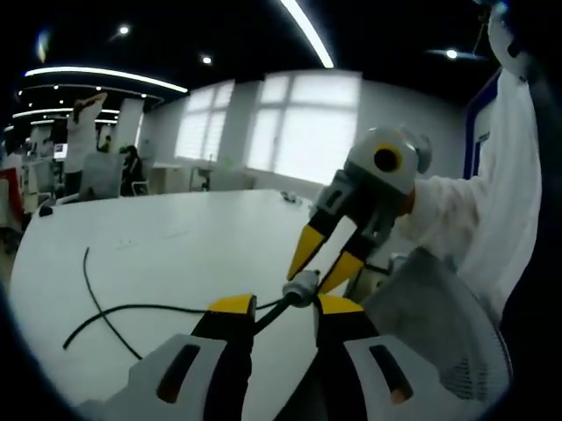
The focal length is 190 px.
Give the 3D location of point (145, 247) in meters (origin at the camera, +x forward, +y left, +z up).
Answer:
(0.441, 0.418, -0.109)

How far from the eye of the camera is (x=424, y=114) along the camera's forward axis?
64.48 inches

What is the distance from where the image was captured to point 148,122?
158.73 inches

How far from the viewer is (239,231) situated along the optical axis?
0.746 meters

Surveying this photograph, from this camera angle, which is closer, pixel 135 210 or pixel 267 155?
pixel 135 210

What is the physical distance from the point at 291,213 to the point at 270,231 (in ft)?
1.451

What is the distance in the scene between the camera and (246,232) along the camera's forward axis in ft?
2.474

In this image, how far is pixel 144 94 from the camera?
2.929 m

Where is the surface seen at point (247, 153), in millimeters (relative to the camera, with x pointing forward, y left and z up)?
(2798, 574, 914)

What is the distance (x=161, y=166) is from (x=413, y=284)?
355.0 centimetres

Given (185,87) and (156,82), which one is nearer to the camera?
(156,82)

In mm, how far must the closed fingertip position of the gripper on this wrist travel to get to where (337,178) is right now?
132

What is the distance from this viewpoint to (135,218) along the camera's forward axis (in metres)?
0.595

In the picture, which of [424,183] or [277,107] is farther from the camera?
[277,107]

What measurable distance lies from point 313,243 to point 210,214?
830 millimetres

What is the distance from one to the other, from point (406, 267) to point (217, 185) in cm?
162.2

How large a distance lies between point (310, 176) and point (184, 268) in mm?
2218

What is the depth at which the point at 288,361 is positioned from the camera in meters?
0.234

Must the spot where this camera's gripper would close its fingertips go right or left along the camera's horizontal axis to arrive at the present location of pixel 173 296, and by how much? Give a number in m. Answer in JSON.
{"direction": "left", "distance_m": 0.236}

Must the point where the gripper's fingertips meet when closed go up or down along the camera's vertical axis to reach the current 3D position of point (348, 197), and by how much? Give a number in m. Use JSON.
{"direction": "up", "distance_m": 0.073}

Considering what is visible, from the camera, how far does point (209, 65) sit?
2435mm

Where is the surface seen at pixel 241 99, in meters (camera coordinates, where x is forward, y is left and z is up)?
(2.709, 0.712, 1.922)

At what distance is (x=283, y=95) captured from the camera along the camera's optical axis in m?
2.421

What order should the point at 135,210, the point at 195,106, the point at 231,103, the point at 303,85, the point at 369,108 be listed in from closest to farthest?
the point at 135,210, the point at 369,108, the point at 303,85, the point at 231,103, the point at 195,106

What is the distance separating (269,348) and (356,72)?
295.1 cm

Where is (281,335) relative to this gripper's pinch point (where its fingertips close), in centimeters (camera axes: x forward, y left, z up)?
(17.7, 0.8, -17.3)

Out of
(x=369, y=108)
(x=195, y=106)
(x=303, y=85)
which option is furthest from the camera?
(x=195, y=106)
